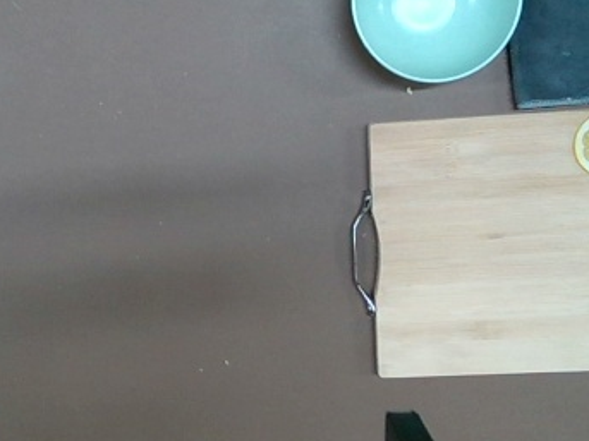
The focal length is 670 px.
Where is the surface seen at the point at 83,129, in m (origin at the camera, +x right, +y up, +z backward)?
(-0.194, 0.084, -0.592)

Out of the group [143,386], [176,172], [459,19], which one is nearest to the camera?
[459,19]

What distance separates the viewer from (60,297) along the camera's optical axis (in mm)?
626

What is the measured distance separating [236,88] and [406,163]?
165 millimetres

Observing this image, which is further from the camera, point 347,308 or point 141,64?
point 347,308

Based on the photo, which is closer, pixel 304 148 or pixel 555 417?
pixel 304 148

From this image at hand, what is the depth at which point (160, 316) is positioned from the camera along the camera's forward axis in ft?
2.071

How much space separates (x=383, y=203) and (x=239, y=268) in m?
0.145

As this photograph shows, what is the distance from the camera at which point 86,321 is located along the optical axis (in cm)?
63.1

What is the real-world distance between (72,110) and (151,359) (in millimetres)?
249

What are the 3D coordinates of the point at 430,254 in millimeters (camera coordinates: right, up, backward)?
(120, -30, -611)

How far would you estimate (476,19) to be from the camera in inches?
21.93

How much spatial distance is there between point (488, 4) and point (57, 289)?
1.516 ft

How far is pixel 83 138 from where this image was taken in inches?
23.37

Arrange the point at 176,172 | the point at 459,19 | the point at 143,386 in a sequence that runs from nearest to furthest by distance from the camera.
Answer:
the point at 459,19, the point at 176,172, the point at 143,386

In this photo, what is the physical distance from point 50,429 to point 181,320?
0.586 feet

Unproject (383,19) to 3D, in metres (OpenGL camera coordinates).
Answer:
(0.075, 0.171, -0.563)

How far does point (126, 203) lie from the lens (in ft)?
1.993

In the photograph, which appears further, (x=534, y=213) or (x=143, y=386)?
(x=143, y=386)

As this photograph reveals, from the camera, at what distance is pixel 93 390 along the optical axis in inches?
25.44

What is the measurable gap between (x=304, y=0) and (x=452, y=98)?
15.6 cm

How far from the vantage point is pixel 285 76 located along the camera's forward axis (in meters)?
0.586

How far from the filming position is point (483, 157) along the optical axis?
0.594 metres
